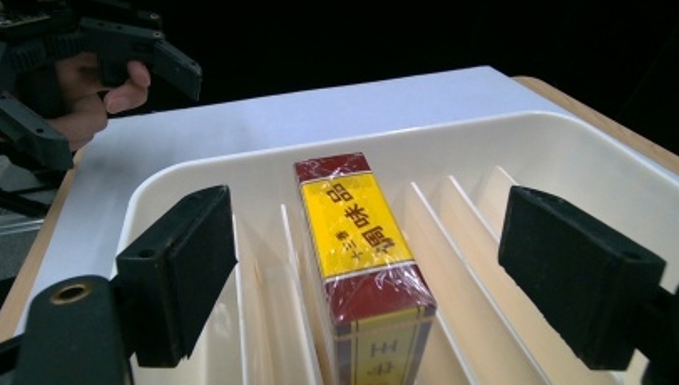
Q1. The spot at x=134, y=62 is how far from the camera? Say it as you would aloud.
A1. twenty-three centimetres

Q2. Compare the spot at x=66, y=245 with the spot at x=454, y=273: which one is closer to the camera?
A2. the spot at x=454, y=273

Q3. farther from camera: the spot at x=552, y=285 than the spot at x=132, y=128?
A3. no

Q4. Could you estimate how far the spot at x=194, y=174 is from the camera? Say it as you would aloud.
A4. eighteen centimetres

